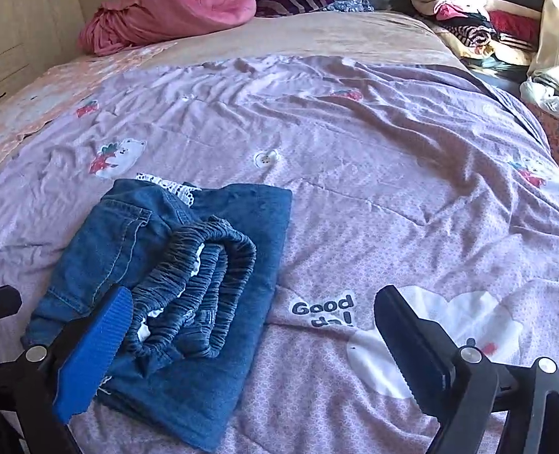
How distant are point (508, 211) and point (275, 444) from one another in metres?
0.302

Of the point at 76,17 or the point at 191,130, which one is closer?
the point at 191,130

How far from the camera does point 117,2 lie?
1.177m

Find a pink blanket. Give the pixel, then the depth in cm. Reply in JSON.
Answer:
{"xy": [163, 5], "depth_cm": 103.7}

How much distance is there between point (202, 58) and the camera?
808mm

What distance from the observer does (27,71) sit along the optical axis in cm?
168.0

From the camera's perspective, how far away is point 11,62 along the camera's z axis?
149.7cm

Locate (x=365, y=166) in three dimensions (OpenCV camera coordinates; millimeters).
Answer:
(100, -69, 350)

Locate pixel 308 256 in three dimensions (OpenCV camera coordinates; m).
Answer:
(0.024, 0.024, 0.254)

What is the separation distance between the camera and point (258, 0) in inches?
54.80

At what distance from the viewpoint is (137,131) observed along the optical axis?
439 mm

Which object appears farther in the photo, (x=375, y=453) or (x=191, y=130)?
(x=191, y=130)

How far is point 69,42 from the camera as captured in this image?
199.9 cm

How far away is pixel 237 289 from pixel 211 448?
0.111 m

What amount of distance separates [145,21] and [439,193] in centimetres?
145.6

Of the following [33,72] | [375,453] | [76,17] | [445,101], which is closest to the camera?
[375,453]

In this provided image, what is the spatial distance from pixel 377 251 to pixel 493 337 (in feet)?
0.408

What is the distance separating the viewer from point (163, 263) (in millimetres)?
200
